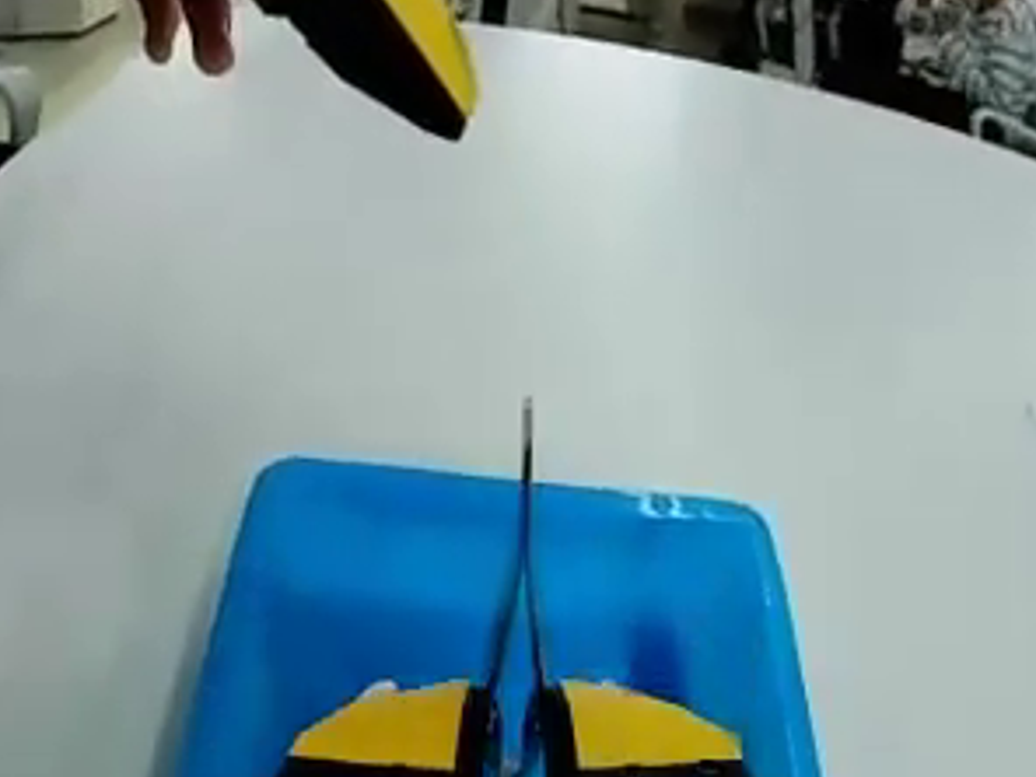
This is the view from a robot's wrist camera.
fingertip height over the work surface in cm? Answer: ~5.8 centimeters.
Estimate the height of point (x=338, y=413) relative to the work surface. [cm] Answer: ~0.0 centimeters.
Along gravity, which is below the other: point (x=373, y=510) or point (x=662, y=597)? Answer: Point (x=662, y=597).
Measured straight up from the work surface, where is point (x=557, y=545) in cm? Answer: ~3.7 centimeters.
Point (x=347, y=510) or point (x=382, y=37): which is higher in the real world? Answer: Point (x=382, y=37).
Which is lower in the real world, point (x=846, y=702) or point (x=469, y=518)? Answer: Point (x=846, y=702).
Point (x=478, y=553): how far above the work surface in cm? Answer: ~3.1 centimeters.
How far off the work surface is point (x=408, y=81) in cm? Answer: ~13.5 centimeters.
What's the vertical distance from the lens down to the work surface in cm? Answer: ~18.4 centimeters.
